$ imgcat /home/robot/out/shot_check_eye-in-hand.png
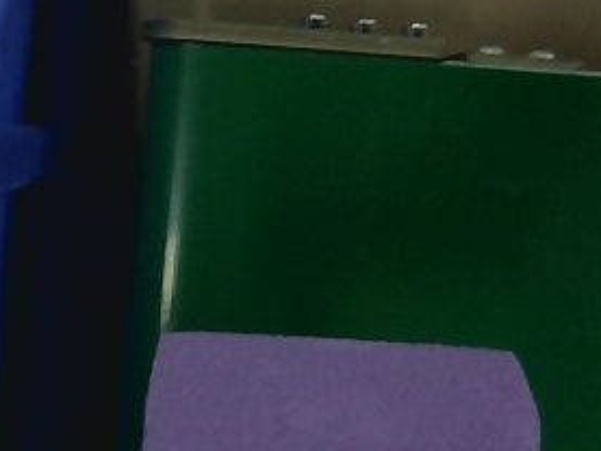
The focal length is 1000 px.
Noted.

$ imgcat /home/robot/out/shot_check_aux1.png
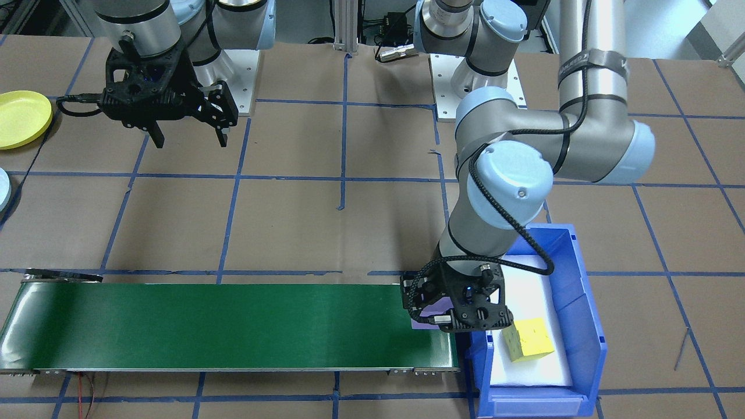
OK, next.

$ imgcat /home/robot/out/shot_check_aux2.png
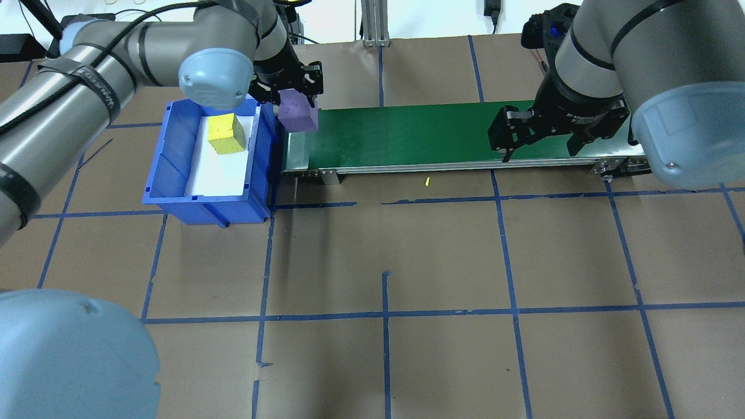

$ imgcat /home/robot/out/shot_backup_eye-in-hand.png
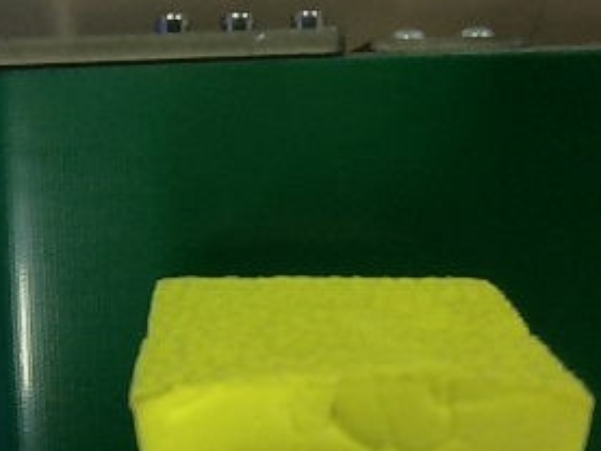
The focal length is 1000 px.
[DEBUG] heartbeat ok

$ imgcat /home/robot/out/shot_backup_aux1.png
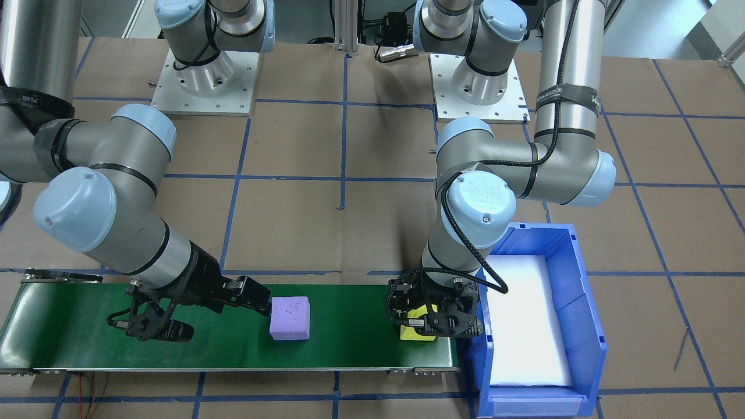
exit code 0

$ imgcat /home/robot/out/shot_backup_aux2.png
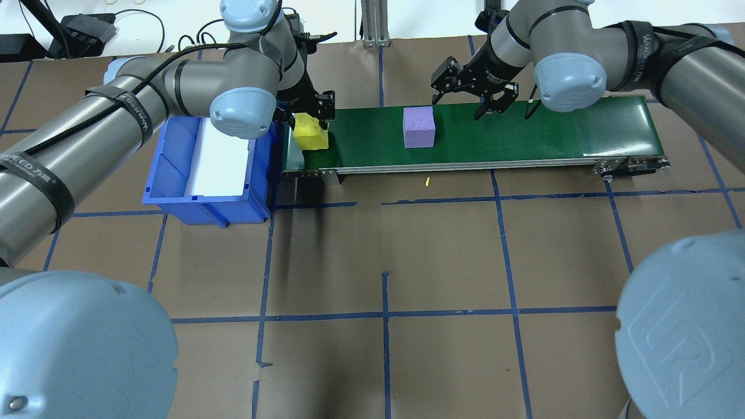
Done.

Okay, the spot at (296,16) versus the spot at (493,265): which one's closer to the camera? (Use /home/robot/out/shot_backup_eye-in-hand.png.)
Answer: Weighing the spot at (296,16) against the spot at (493,265) for camera distance, the nearer is the spot at (493,265).
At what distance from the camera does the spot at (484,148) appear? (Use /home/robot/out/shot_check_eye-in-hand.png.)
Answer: Relative to the camera, the spot at (484,148) sits at a depth of 29.0 cm.
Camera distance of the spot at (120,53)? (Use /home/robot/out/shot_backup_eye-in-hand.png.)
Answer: The scene depth at the spot at (120,53) is 22.2 cm.
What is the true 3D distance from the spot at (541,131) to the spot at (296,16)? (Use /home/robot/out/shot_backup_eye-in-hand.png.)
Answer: The segment joining the spot at (541,131) and the spot at (296,16) has a length of 9.6 cm.
